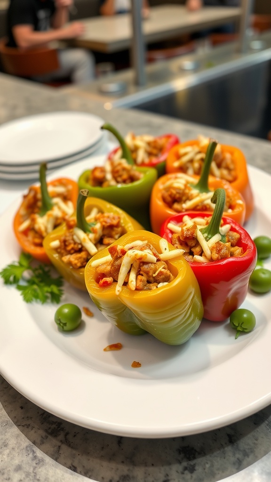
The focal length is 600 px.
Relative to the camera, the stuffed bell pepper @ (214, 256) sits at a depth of 49 cm.
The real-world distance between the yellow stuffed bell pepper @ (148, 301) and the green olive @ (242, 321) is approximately 9 cm.
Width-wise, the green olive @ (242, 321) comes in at 2 cm.
